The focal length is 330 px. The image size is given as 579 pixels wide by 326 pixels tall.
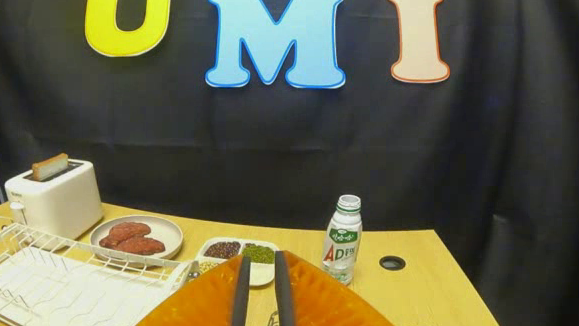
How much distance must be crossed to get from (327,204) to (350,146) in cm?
18.9

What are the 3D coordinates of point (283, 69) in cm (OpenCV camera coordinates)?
(-1.3, -26.2, 77.5)

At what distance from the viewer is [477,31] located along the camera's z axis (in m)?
0.723

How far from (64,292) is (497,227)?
104.5 cm

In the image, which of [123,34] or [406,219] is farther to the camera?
[406,219]

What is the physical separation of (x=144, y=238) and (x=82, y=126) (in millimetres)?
443

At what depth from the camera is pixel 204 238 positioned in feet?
2.306

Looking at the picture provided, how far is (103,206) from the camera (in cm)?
77.4

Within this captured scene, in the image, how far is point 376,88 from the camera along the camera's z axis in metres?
0.784

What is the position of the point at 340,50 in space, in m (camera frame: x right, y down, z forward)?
(0.130, -0.315, 0.758)

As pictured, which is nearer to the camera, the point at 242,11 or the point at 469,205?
the point at 242,11

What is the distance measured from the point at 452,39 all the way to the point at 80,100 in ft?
3.440

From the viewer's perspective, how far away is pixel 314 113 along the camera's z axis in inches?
31.69

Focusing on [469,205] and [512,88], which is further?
[469,205]

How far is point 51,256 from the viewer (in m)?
0.491

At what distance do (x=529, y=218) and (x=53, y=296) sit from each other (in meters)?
1.073

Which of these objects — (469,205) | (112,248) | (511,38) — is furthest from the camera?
(469,205)

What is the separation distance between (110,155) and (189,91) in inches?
12.52

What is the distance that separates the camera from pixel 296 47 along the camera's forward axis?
75.7cm

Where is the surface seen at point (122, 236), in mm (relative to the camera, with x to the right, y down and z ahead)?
(-350, 190, 621)

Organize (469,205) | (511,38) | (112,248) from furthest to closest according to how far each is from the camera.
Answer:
(469,205), (511,38), (112,248)

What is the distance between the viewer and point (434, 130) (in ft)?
2.646

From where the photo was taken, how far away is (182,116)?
0.807 m
